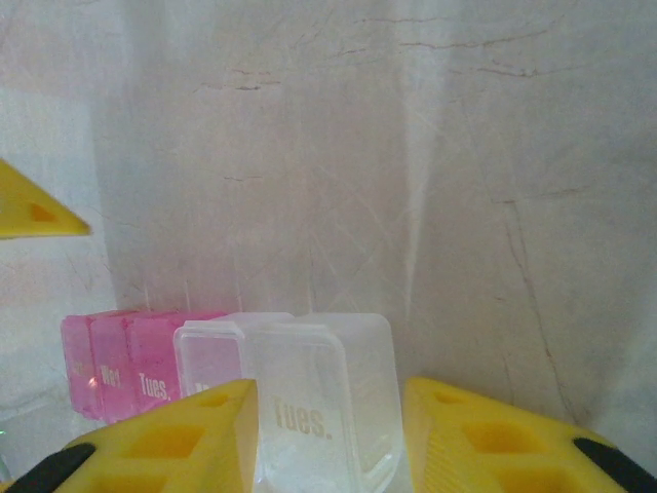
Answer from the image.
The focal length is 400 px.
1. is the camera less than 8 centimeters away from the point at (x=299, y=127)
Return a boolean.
false
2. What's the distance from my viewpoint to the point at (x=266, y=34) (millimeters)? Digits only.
112
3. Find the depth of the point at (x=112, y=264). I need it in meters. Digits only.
0.180
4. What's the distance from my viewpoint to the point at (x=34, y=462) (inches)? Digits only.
11.0
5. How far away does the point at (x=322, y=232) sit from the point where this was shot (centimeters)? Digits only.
10.7
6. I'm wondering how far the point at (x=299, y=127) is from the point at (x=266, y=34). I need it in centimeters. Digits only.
3.0
